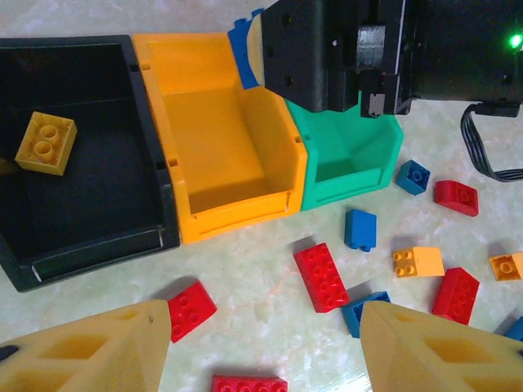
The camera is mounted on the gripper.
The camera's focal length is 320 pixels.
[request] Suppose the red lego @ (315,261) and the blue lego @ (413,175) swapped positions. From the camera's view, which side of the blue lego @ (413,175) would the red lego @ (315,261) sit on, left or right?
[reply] right
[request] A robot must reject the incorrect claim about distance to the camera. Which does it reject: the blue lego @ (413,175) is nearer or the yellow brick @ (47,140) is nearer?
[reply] the blue lego is nearer
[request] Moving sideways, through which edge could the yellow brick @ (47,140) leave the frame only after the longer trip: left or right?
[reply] right
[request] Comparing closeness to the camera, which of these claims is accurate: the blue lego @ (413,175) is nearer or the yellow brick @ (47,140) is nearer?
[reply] the yellow brick is nearer
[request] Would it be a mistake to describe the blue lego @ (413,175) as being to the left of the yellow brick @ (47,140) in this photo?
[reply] yes
